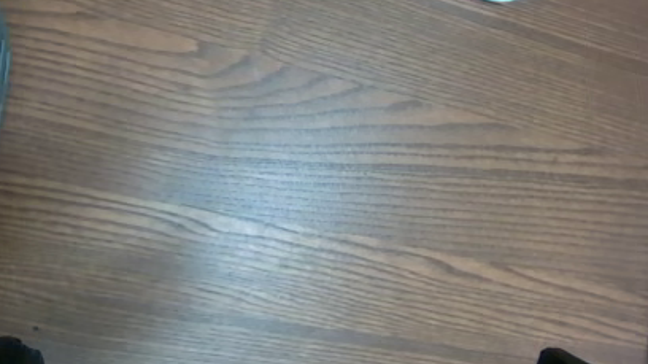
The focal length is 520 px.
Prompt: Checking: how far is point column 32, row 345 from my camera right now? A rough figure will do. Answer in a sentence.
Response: The depth of point column 32, row 345 is 0.32 m.

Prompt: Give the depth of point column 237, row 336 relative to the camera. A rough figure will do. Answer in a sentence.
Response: Measured from the camera, point column 237, row 336 is 0.37 m away.

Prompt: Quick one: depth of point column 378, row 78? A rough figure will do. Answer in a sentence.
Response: The camera sees point column 378, row 78 at a depth of 0.42 m.

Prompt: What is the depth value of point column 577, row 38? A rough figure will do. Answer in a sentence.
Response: The distance from the camera to point column 577, row 38 is 0.49 m.

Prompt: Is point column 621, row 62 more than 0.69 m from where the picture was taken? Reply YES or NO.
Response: NO

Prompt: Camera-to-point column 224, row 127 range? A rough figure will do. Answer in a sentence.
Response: Looking through the camera, point column 224, row 127 is about 0.38 m away.

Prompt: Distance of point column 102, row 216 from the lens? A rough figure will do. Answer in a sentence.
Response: In this image, the depth of point column 102, row 216 is roughly 0.35 m.

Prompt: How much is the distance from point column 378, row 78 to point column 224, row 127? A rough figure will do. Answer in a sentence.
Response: The 3D distance between point column 378, row 78 and point column 224, row 127 comes to 0.13 m.

